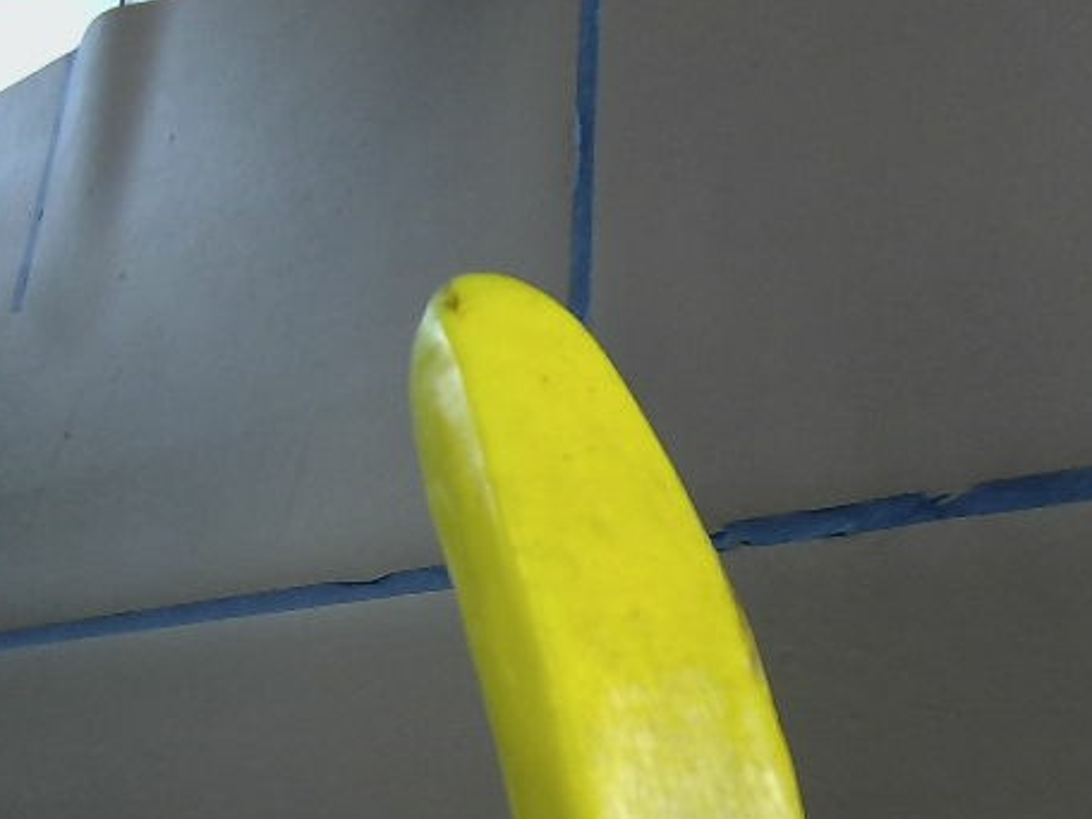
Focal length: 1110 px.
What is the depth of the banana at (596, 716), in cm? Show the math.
Physical span ≈ 3.1 cm
Edges: (496, 739), (763, 679)
Span in the image = sqrt((763 - 496)^2 + (739 - 679)^2) = 274 px
Depth = focal length * physical span / span in the image = 1110 * 3.1 / 274 = 12.6 cm
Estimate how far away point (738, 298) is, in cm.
38.9
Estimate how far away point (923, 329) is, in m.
0.35
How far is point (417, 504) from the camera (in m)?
0.44
